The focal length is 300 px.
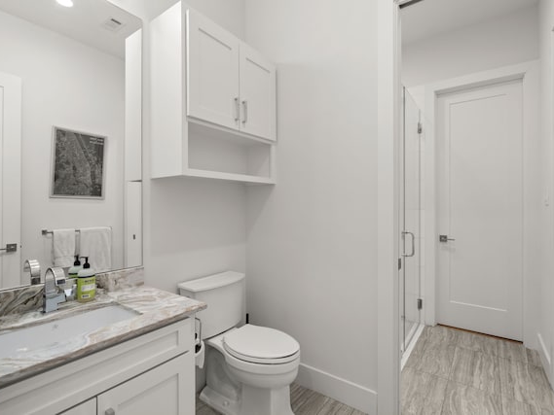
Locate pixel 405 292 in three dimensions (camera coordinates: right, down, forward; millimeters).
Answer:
(1009, 664, 2301)

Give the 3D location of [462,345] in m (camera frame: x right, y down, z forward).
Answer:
(1.59, 1.18, 2.50)

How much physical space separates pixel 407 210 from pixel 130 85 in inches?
81.3

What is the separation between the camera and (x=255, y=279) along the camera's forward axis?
222 cm

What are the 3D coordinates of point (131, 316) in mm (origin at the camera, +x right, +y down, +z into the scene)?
(-600, 452, 1246)

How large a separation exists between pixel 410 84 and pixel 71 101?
291 cm

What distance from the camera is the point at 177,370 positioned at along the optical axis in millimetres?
1196

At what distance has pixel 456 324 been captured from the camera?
2.83 meters

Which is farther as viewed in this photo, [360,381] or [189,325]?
[360,381]

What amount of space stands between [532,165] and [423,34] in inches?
61.3

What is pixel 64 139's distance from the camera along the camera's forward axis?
1.35m

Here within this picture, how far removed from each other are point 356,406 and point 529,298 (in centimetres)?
181

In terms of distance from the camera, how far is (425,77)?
9.49 feet

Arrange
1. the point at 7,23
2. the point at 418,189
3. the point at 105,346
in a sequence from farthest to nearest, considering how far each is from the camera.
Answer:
1. the point at 418,189
2. the point at 7,23
3. the point at 105,346

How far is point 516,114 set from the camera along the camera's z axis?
8.29 feet

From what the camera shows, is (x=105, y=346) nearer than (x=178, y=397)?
Yes

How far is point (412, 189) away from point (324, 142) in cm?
111

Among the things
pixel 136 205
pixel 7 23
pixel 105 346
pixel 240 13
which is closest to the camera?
pixel 105 346

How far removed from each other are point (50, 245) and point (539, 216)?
3.23 meters

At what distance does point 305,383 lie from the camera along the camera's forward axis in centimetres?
193

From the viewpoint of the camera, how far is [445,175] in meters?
2.86

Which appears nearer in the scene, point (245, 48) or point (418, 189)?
point (245, 48)

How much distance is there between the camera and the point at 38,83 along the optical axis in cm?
127
